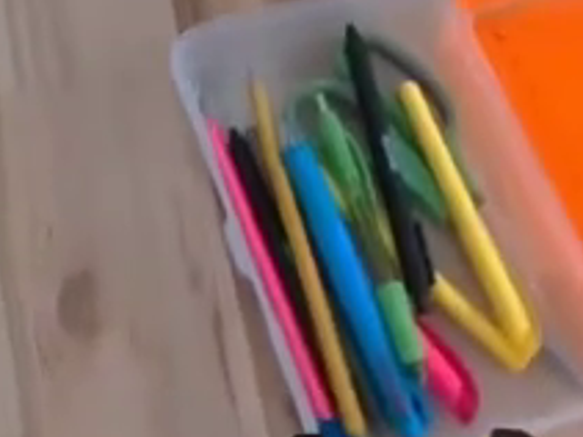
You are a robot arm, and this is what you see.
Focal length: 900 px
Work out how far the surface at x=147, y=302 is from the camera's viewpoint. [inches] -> That's 14.9 inches.
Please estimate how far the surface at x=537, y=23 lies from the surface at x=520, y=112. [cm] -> ~5.2 centimetres
